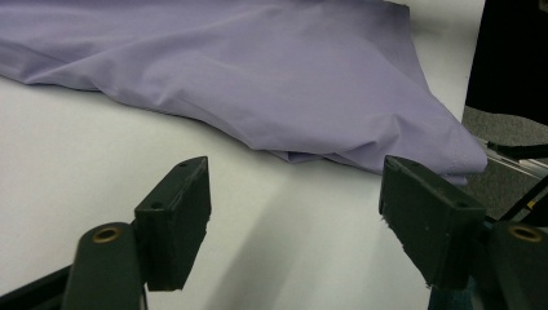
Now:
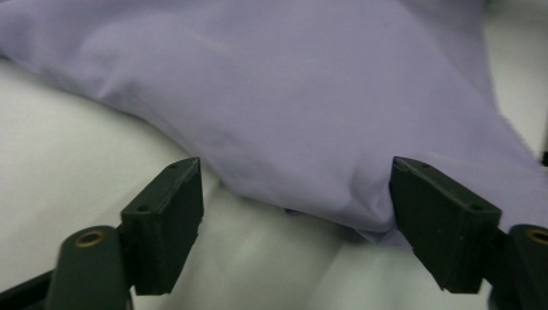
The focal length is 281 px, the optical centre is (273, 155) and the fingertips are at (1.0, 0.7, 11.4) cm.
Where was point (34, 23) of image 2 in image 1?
[115, 64]
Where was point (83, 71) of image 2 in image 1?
[145, 90]
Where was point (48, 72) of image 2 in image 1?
[123, 93]
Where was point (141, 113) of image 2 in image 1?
[186, 110]
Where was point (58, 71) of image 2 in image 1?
[130, 91]
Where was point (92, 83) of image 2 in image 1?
[152, 96]
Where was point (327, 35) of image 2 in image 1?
[303, 54]
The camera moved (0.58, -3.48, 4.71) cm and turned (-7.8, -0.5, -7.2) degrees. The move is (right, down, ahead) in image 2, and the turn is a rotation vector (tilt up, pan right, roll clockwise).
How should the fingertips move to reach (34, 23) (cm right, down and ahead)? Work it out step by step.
Match in image 1: (115, 64)
Lens distortion: small
Corrected for the turn = (115, 64) rotated by (7.8, 0.5, 7.2) degrees = (124, 0)
Disparity in x = 124 - 34 = 90 px
Pixels from centre = 124 - 273 = -149 px
Depth = (focal length * move right - pixels from centre * move ahead) / disparity = (281 * 0.58 - (-149) * 4.71) / 90 = (162.98 - (-701.79)) / 90 = 864.77 / 90 = 9.6 cm
Right of the camera = (x - centre x) * depth / focal length = (34 - 273) * 9.6 / 281 = -8.2 cm
Down from the camera = (y - centre y) * depth / focal length = (23 - 155) * 9.6 / 281 = -4.5 cm
From the fingertips = (right, down, depth) - fingertips = (-8.2, -4.5, 9.6) - (1.0, 0.7, 11.4) = (-9.2, -5.2, -1.8) cm
If I closed now, would that point be between the fingertips? no
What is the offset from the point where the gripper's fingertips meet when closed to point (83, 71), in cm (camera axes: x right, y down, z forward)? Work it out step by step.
Match in image 1: (145, 90)
Lens distortion: small
Corrected for the turn = (145, 90) rotated by (7.8, 0.5, 7.2) degrees = (154, 32)
Disparity in x = 154 - 83 = 71 px
Pixels from centre = 154 - 273 = -119 px
Depth = (focal length * move right - pixels from centre * move ahead) / disparity = (281 * 0.58 - (-119) * 4.71) / 71 = (162.98 - (-560.49)) / 71 = 723.47 / 71 = 10.2 cm
Right of the camera = (x - centre x) * depth / focal length = (83 - 273) * 10.2 / 281 = -6.9 cm
Down from the camera = (y - centre y) * depth / focal length = (71 - 155) * 10.2 / 281 = -3.0 cm
From the fingertips = (right, down, depth) - fingertips = (-6.9, -3.0, 10.2) - (1.0, 0.7, 11.4) = (-7.9, -3.7, -1.2) cm
If I closed now, would that point be between the fingertips? no
